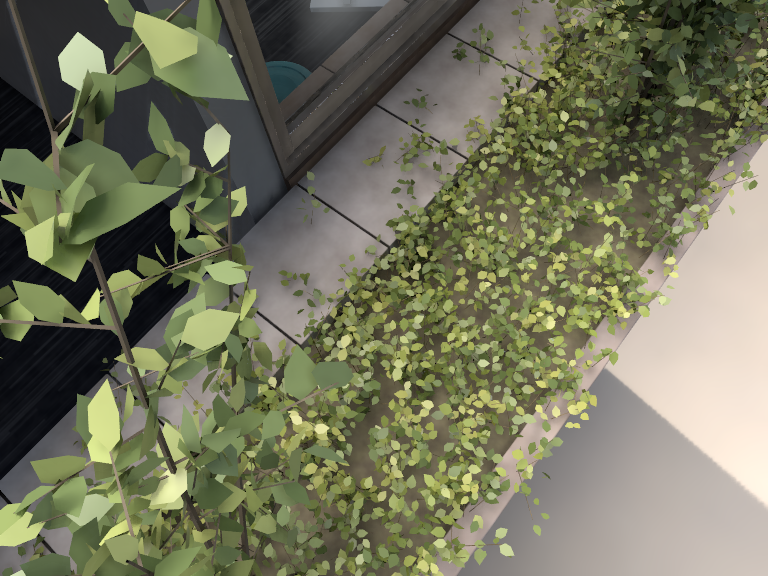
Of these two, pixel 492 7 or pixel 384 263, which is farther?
pixel 492 7

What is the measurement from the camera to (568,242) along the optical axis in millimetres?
1397

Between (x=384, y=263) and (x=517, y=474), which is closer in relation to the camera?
(x=517, y=474)

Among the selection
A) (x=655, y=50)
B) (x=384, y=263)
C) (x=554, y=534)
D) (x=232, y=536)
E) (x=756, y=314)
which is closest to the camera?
(x=232, y=536)

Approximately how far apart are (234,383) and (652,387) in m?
16.697

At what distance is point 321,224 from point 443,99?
1.561 ft

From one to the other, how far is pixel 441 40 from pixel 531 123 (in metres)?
0.436

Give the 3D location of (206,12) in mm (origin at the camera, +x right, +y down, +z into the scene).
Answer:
(-81, -125, 290)

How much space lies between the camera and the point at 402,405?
49.39 inches

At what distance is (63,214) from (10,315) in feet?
0.754

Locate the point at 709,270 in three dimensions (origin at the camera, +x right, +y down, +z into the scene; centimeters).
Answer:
(868.7, -46.7, 1703.7)

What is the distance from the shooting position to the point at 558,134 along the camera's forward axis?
1500 mm

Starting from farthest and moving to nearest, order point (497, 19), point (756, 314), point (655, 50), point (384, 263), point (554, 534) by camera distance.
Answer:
point (756, 314) → point (554, 534) → point (497, 19) → point (384, 263) → point (655, 50)

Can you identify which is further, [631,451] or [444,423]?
[631,451]

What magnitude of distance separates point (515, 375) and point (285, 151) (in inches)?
29.30

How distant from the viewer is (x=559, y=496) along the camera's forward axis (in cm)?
1490.4

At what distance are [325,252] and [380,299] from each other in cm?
17.1

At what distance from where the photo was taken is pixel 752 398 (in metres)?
15.522

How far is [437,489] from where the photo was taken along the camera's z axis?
113.9cm

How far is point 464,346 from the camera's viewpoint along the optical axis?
4.230 ft

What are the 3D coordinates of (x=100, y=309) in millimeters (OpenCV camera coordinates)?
(-247, 19, 555)

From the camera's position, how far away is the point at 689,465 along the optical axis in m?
14.976

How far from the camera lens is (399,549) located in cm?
114.2
